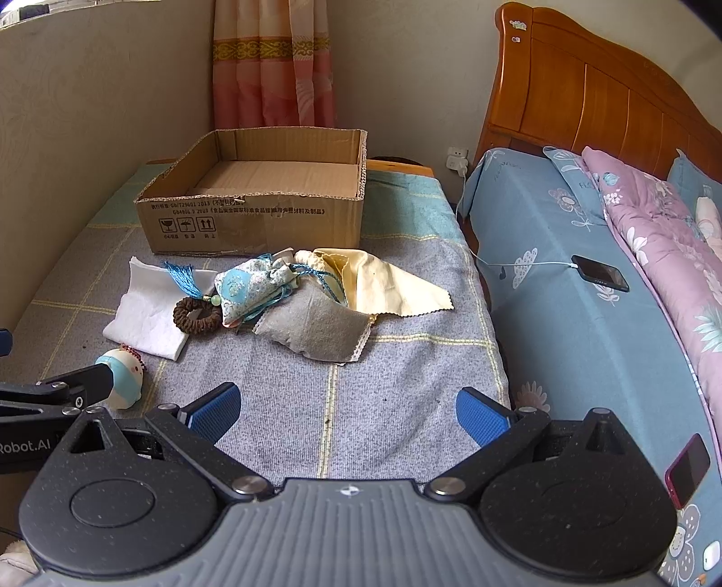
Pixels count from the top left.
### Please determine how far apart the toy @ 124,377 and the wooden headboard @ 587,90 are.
154.5 cm

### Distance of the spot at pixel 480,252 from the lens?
107.0 cm

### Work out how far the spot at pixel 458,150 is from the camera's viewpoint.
127.9 cm

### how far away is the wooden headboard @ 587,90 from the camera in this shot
84.3 cm

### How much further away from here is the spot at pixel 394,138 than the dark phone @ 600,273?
66.0 cm

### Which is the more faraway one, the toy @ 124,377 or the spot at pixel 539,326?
the spot at pixel 539,326

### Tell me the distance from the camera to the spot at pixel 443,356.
29.8 cm

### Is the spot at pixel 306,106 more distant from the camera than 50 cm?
yes

